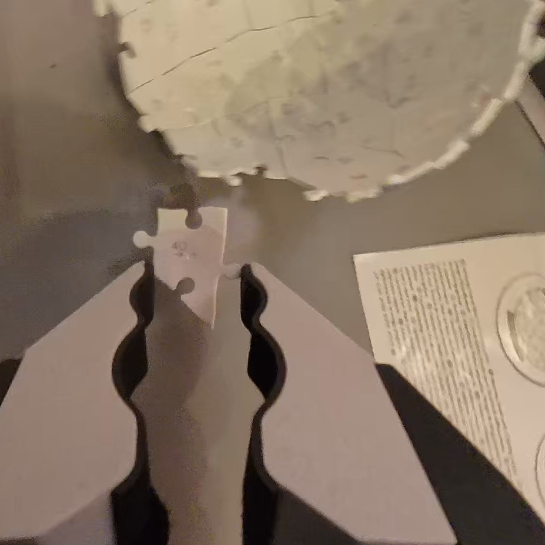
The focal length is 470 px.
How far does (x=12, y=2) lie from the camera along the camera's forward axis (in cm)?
16.8

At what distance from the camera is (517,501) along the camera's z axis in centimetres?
7.2

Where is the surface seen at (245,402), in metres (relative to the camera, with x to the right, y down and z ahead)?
(-0.011, 0.048, 0.169)

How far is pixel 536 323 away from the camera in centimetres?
23.7

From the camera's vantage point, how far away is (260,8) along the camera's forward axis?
18.8 cm

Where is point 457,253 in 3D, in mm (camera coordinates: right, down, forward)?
(79, -6, 228)

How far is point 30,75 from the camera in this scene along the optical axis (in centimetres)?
16.4

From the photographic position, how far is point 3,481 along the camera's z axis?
0.204ft

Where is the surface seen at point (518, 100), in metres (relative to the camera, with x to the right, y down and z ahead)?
(0.117, -0.082, 0.266)

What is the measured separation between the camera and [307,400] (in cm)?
8.5

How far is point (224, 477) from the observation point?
0.159 metres

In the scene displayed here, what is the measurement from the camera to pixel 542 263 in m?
0.248
